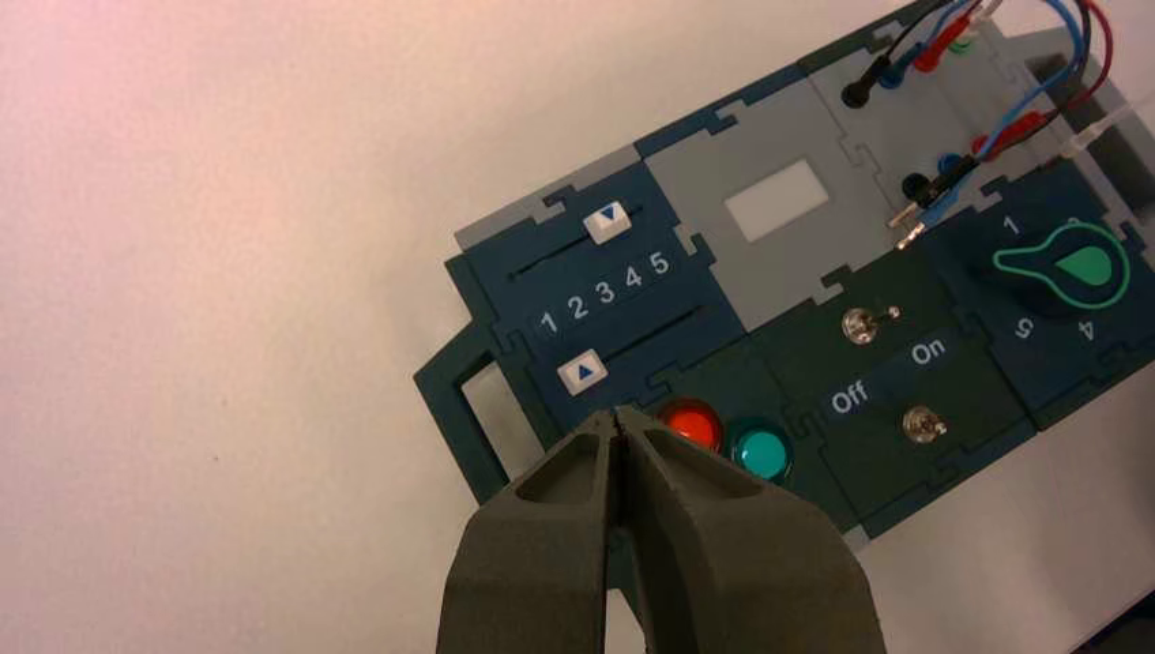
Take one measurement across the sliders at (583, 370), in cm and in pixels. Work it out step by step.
Real size ≈ 2.0 cm
Edge pixels: (564, 383), (601, 360)
Size in the image = √((601 − 564)² + (383 − 360)²) = 44 px
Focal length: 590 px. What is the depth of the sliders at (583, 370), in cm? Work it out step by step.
Depth = focal length × real size / size in the image = 590 × 2.0 / 44 = 26.8 cm
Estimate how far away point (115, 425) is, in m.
0.32
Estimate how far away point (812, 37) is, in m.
0.38
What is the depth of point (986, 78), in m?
0.31
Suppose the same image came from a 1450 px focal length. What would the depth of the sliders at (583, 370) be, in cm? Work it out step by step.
Depth = focal length × real size / size in the image = 1450 × 2.0 / 44 = 65.9 cm
